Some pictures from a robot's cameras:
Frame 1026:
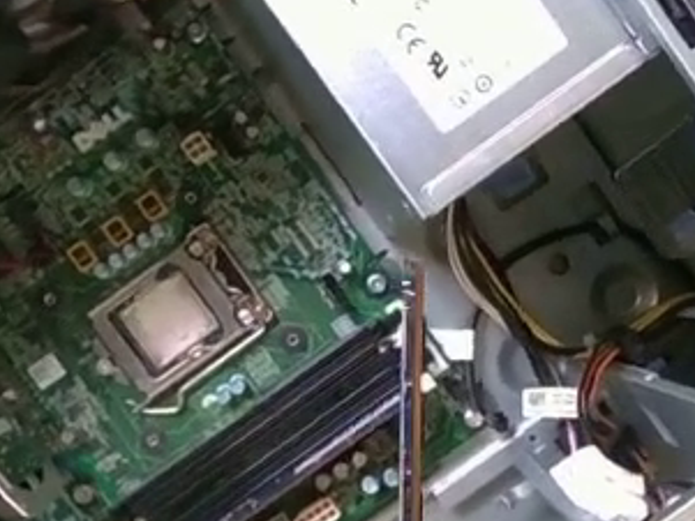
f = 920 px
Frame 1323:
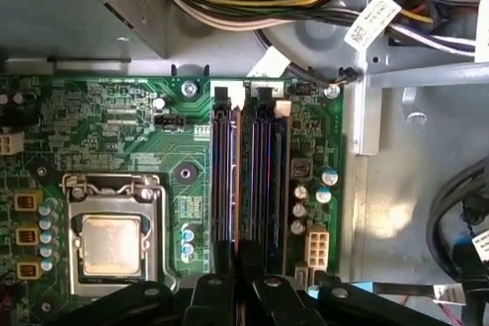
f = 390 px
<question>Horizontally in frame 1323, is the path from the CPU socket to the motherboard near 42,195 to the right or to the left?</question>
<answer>Left</answer>
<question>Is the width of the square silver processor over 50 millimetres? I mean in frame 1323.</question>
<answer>No</answer>
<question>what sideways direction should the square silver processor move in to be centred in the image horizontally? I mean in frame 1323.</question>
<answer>Right</answer>
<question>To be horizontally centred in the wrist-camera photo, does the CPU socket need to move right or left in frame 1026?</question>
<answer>Right</answer>
